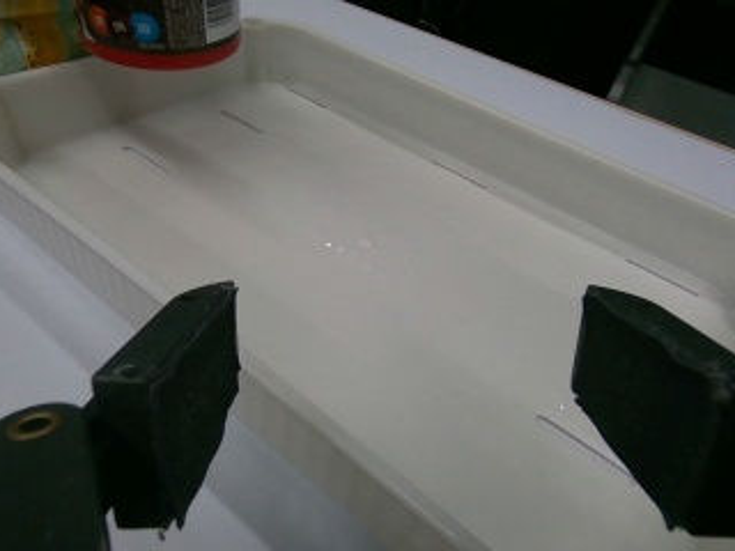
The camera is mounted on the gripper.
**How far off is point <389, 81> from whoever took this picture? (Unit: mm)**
300

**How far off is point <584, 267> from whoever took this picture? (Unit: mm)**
243

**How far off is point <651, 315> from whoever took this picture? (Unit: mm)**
84

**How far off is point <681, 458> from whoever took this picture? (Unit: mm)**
72

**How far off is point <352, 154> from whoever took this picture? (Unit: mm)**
285

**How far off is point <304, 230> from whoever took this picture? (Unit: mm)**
230

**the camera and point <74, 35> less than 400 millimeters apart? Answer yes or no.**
yes

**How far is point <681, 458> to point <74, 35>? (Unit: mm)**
293

